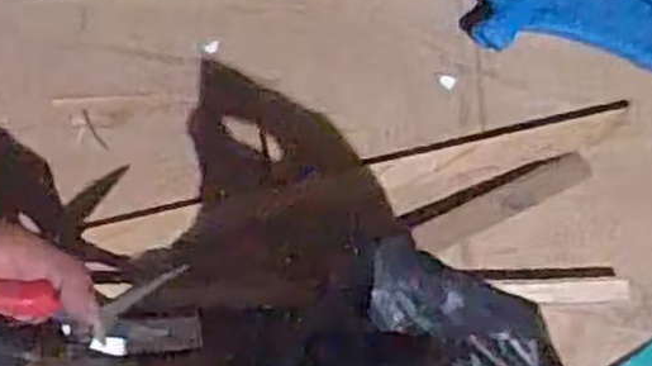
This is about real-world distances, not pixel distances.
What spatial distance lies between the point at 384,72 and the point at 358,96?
26mm

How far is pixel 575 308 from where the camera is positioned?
2.041 feet

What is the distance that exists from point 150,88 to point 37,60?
83mm

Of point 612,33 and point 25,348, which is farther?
point 612,33

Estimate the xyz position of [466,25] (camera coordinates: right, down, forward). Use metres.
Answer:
(0.100, -0.114, 0.664)

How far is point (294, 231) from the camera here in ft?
2.028

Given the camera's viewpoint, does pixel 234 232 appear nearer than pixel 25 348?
No

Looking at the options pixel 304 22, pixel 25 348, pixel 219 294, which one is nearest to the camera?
pixel 25 348

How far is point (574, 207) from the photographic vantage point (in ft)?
2.077

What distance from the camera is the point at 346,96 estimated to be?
648 mm

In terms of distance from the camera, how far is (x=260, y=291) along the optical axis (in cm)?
59.0

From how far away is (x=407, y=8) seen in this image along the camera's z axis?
0.663 metres

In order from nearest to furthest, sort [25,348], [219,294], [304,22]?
[25,348], [219,294], [304,22]

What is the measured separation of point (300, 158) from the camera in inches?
25.10

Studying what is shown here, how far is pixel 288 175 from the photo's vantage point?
2.075 feet

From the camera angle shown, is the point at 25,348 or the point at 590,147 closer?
the point at 25,348

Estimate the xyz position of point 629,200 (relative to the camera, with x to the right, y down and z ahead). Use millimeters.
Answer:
(203, 11, 638)

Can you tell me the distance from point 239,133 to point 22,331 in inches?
8.61

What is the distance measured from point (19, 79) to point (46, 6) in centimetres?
5.6

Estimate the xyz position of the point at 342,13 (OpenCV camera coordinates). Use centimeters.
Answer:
(1.1, -12.3, 66.0)

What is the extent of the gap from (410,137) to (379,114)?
1.07 inches

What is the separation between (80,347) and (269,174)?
0.190 metres

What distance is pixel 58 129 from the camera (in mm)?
630
